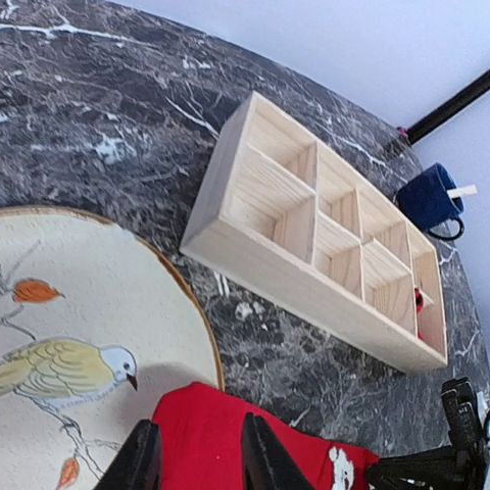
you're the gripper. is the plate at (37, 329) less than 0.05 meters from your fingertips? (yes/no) no
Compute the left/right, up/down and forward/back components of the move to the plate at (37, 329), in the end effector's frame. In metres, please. 0.086 meters left, 0.026 meters down, 0.078 meters forward
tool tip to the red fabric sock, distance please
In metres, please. 0.102 meters
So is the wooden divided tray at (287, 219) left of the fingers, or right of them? right
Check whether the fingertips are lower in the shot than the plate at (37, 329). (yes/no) yes
